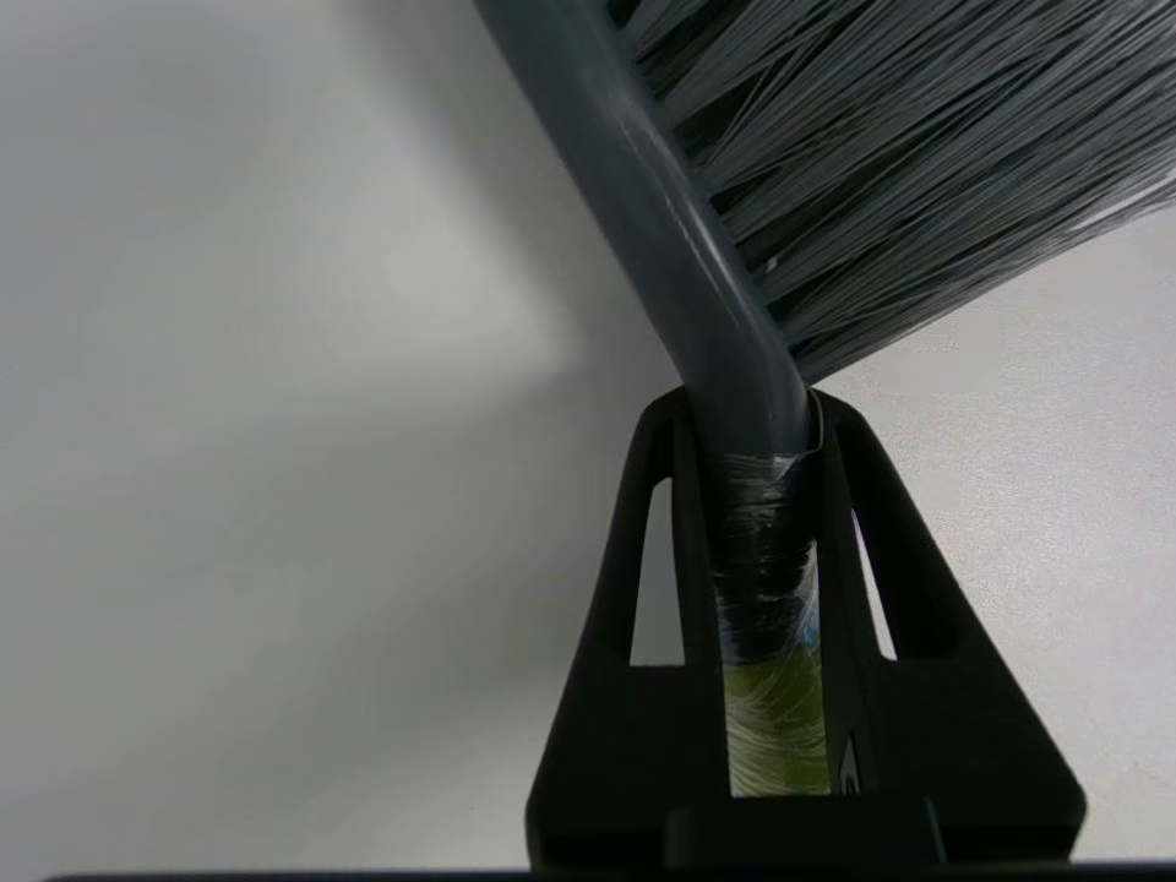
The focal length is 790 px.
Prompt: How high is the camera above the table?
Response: 14.8 cm

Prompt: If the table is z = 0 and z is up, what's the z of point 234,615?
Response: 0.0 cm

